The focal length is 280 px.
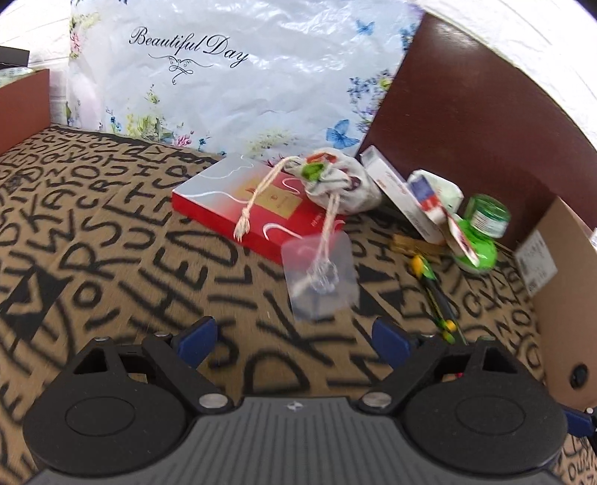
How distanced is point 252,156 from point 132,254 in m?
0.20

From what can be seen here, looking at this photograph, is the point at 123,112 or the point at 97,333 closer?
the point at 97,333

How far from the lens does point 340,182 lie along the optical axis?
0.617ft

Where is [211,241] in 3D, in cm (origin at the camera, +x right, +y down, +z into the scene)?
(-6.4, -0.9, 20.7)

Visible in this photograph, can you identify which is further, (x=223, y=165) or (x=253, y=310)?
(x=223, y=165)

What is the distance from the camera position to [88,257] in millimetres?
161

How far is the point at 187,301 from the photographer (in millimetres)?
165

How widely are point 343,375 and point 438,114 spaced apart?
0.911 feet

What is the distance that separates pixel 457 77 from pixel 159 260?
1.104 feet

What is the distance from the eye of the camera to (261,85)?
0.27 meters

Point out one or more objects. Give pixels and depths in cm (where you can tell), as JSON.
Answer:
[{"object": "red flat box", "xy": [258, 205]}, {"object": "floral plastic bag", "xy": [238, 74], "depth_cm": 25.9}, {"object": "clear plastic square", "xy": [319, 276]}, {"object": "drawstring pouch", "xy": [336, 182], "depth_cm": 18.8}]

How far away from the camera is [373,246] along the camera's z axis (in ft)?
0.83

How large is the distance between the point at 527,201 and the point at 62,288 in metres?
0.51

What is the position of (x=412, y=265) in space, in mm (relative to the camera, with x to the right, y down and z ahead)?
(108, 11, 240)

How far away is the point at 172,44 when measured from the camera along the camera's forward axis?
0.24m

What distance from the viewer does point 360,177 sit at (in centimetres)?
20.6

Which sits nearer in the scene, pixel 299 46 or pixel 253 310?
pixel 253 310

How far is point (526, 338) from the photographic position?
212 millimetres
